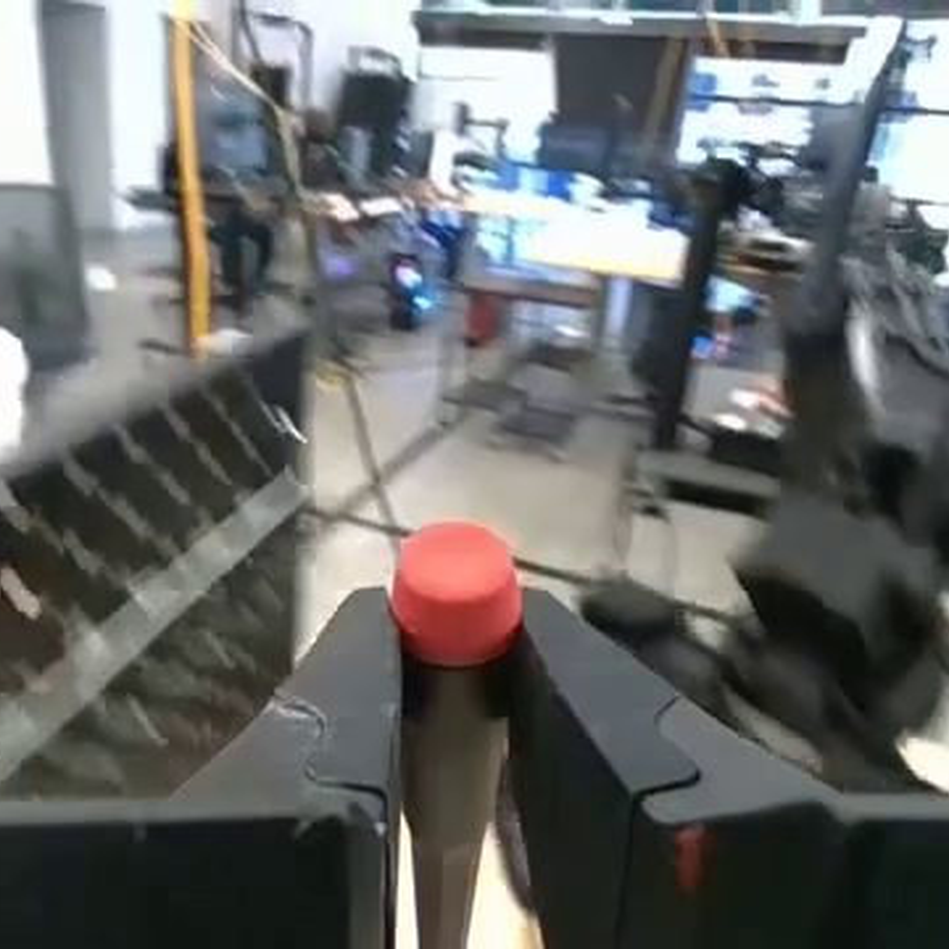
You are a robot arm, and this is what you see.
What is the depth value of the red cap at (460,578)? A rough figure will do. -> About 92 mm.
The red cap at (460,578): how wide? A rough figure will do. -> Probably around 14 mm.
